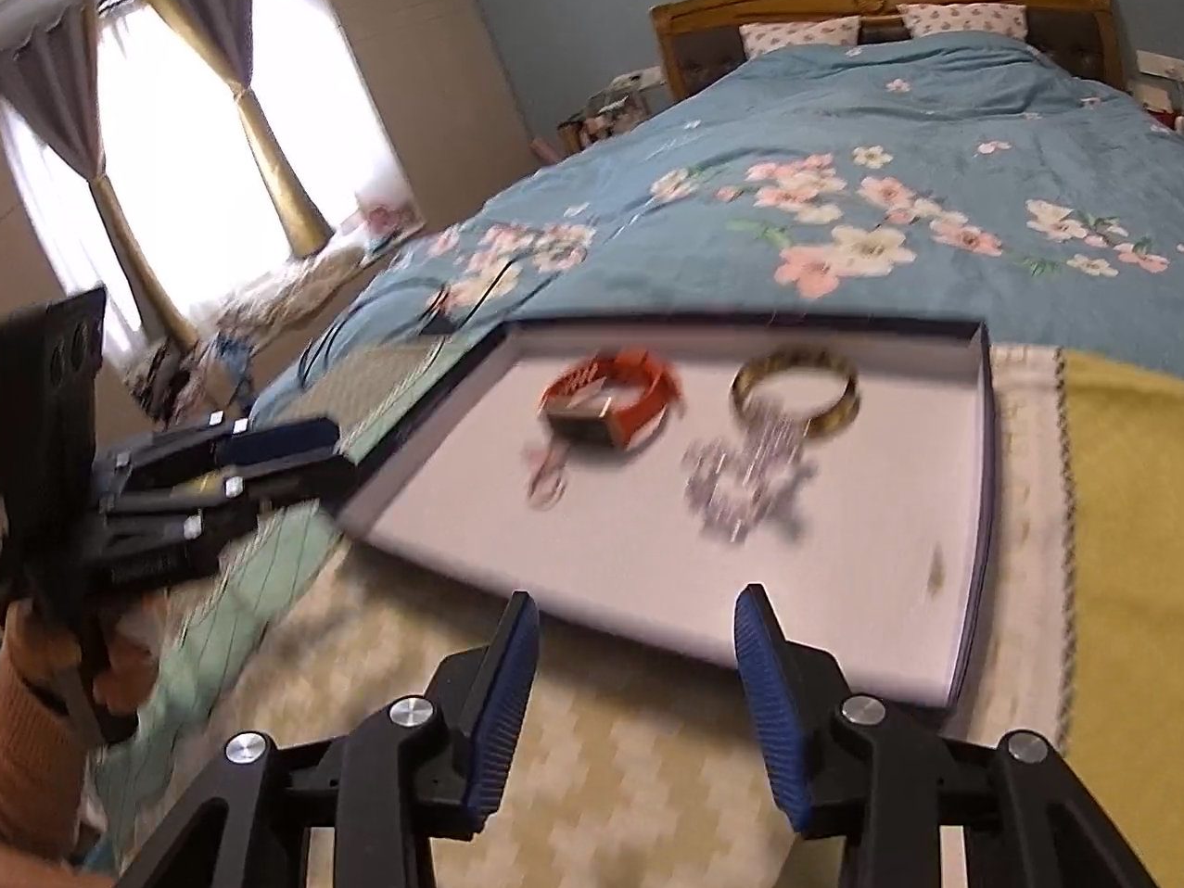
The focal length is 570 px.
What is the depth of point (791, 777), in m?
0.070
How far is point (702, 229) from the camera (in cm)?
58.7
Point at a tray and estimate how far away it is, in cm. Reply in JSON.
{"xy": [874, 578], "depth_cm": 18.9}
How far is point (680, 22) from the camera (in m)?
1.816
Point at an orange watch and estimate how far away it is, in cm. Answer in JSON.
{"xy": [576, 407], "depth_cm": 27.8}
